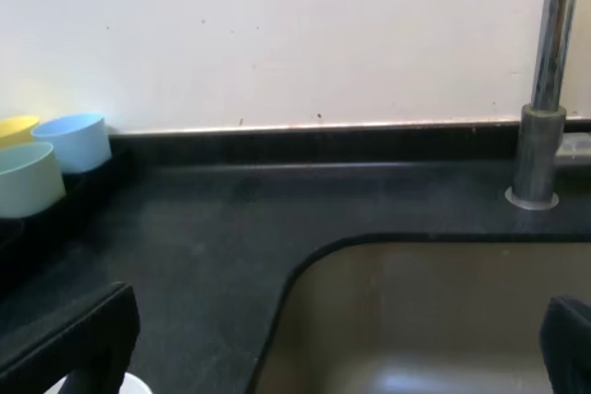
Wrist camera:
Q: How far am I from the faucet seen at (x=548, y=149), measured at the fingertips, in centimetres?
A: About 32.8 centimetres
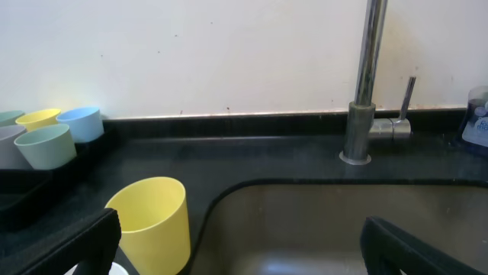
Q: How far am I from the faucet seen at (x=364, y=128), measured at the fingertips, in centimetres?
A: About 32.8 centimetres
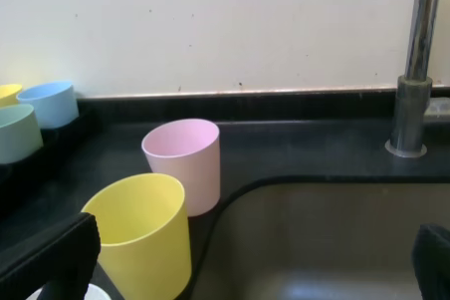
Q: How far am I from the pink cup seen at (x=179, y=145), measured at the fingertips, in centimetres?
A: About 26.3 centimetres
